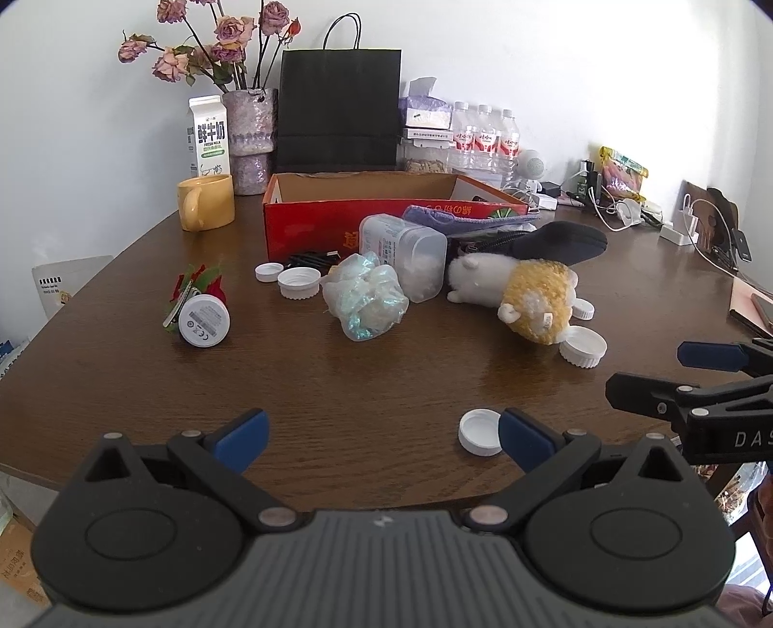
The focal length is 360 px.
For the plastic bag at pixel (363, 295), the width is 56 mm.
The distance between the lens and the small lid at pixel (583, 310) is 317 mm.
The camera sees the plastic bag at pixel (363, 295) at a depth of 250 mm.
